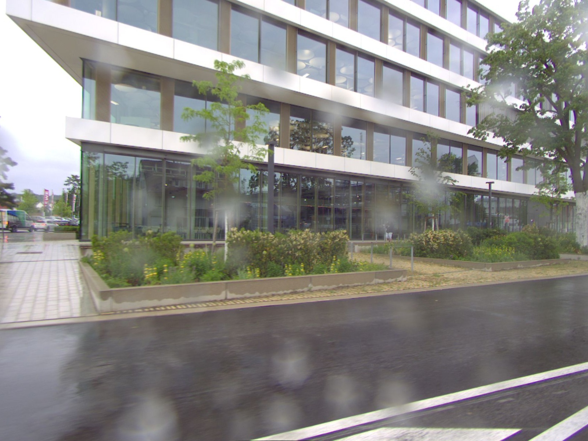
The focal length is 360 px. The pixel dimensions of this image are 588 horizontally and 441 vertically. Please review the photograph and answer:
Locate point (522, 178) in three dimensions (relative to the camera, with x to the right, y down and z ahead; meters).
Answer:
(26.38, -4.68, 42.89)

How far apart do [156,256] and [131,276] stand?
2.26ft

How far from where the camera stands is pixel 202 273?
26.9ft

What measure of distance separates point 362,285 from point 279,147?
57.8 feet

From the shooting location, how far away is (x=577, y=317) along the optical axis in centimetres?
1994

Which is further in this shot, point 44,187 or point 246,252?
point 44,187

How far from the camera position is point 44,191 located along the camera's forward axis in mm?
74331

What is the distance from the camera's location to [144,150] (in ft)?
67.0

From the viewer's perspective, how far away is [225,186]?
11.3m

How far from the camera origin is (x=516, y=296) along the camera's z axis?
14.8 metres

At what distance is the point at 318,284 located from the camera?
8.20 meters

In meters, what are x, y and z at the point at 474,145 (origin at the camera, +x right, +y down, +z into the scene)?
(19.02, -7.59, 38.92)

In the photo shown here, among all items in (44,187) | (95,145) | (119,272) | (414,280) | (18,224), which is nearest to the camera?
(119,272)

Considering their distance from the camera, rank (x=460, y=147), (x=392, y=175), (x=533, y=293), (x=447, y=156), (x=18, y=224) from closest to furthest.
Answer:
1. (x=533, y=293)
2. (x=447, y=156)
3. (x=392, y=175)
4. (x=460, y=147)
5. (x=18, y=224)

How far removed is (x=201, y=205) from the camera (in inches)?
2267

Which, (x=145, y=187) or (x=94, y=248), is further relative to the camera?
(x=145, y=187)

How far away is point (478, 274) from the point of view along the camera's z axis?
1059 centimetres

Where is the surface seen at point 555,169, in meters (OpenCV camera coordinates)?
(16.68, -3.14, 23.73)

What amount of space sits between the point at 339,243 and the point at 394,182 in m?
22.8

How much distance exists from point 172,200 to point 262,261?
49.0 metres

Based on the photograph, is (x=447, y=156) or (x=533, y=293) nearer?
(x=533, y=293)

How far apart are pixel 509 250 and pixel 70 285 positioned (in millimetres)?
14009

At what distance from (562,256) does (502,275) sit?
6.98 metres
